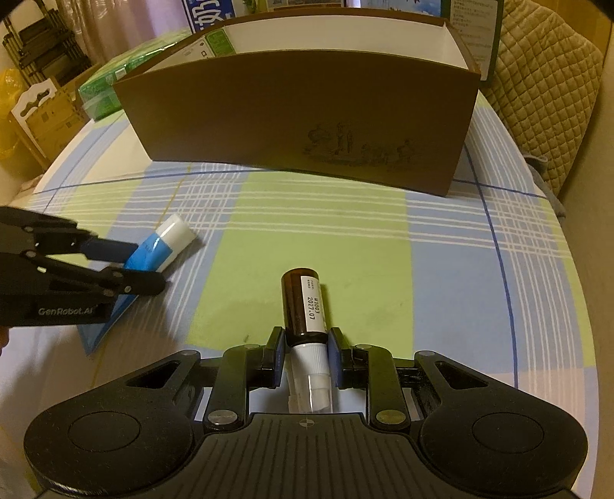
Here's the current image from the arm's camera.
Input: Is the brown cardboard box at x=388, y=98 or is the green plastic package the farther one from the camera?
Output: The green plastic package
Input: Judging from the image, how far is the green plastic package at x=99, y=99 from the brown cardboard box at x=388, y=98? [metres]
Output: 0.593 m
